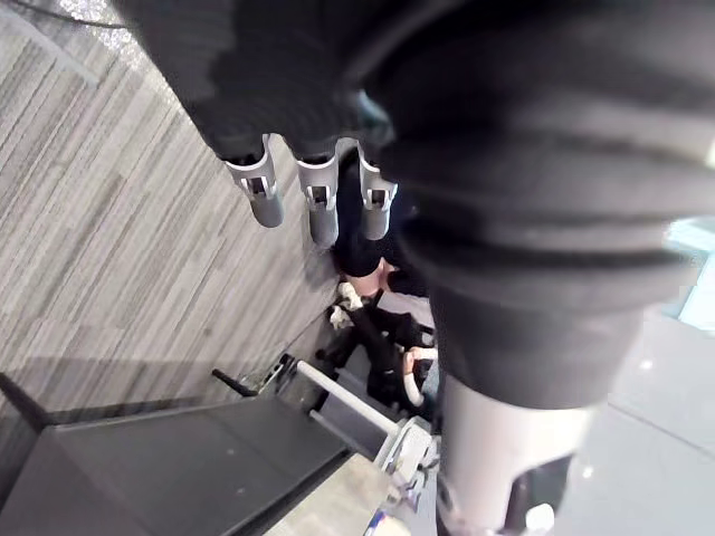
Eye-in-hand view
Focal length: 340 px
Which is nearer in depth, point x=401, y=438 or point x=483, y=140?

Point x=483, y=140.

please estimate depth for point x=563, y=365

Roughly 0.064 m.

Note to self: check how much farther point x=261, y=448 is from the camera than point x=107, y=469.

Roughly 0.279 m.

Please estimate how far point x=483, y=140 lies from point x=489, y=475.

Roughly 0.079 m.

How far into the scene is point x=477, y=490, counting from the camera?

Roughly 0.087 m.

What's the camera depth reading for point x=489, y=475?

Roughly 0.083 m.

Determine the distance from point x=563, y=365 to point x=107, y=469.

Roughly 0.702 m.

